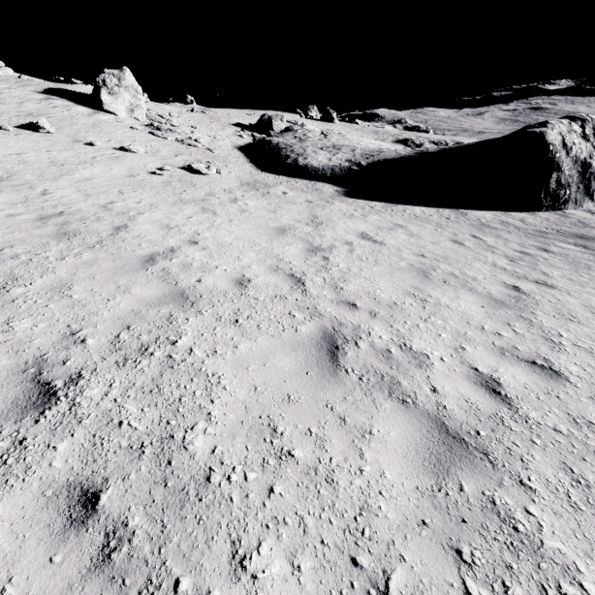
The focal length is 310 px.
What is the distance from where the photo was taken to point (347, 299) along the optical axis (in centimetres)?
548

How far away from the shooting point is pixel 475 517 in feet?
7.63

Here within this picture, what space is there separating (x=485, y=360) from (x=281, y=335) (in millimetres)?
2791

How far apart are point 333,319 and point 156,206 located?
25.5 feet

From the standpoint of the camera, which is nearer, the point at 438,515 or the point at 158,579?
the point at 158,579

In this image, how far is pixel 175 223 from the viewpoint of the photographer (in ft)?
27.9

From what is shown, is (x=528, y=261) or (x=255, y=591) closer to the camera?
(x=255, y=591)

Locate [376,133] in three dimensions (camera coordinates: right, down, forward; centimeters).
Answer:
(1315, -2731, 5127)

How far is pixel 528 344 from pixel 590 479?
2348mm

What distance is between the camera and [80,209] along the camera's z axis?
879cm

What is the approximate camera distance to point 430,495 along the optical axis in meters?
2.45

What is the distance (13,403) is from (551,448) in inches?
202

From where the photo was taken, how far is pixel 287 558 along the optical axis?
6.69 ft

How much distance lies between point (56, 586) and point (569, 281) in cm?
1015

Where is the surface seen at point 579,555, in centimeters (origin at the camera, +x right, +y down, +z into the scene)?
(196, 180, 214)

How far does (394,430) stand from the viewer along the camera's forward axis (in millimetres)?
2987

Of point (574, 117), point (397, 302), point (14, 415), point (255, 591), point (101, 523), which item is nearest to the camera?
point (255, 591)

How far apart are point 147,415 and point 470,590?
2.79 metres

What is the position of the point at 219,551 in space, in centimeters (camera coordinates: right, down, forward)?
(-51, 167, 205)

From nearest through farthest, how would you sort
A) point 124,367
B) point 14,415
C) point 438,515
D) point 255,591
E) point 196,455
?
point 255,591, point 438,515, point 196,455, point 14,415, point 124,367

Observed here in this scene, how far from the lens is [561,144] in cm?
1715

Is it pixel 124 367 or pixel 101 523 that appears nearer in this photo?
pixel 101 523

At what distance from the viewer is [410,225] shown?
1214 centimetres
